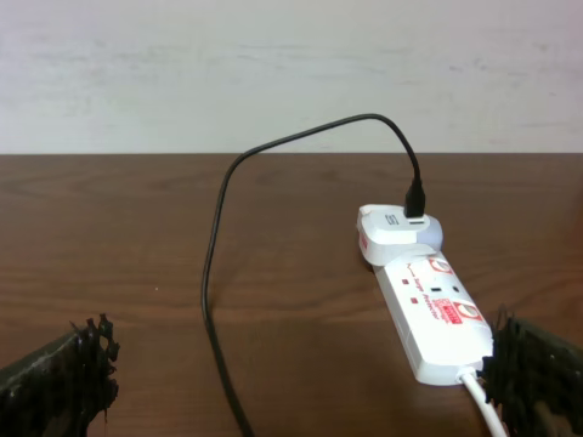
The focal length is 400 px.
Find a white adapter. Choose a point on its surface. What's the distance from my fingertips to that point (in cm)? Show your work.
Where the fingertips would meet: at (289, 361), depth ≈ 9.5 cm
White adapter: at (443, 329), depth ≈ 28.4 cm
Ahead = object depth - fingertip depth = 28.4 - 9.5 = 18.9 cm
Right of the fingertips ≈ 11.1 cm
Down from the fingertips ≈ 4.7 cm
Distance = sqrt(ahead^2 + right^2 + down^2) = sqrt(18.9^2 + 11.1^2 + 4.7^2) = 22.4 cm
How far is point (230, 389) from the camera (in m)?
0.268
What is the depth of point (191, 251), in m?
0.401
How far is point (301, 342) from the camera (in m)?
0.304
